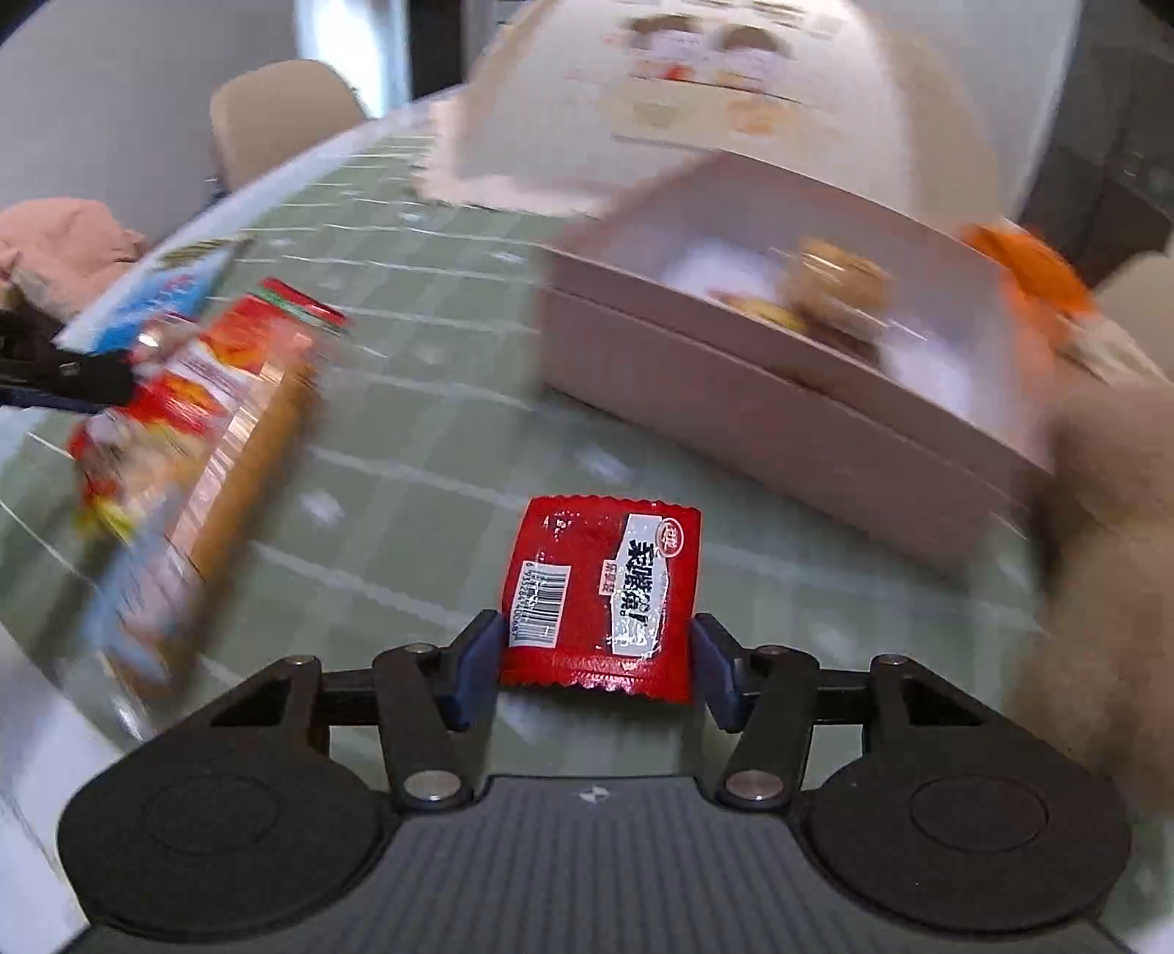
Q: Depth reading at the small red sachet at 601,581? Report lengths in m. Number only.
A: 0.140
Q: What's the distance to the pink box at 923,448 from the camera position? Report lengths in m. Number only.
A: 0.160
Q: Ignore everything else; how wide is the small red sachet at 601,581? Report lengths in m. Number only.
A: 0.049
